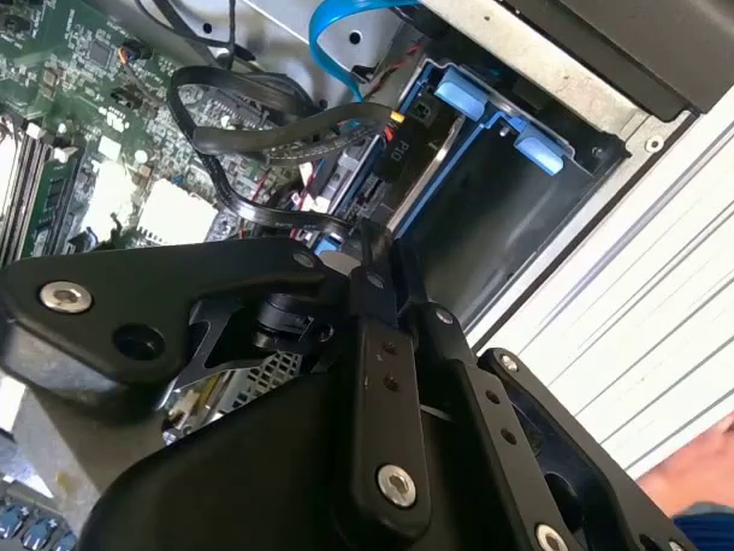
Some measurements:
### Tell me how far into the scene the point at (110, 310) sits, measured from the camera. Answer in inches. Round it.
3 in

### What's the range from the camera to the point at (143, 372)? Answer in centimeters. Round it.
7 cm

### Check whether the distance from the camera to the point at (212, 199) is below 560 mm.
yes

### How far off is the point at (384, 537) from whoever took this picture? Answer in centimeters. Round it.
6 cm

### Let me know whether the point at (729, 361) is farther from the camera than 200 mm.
yes

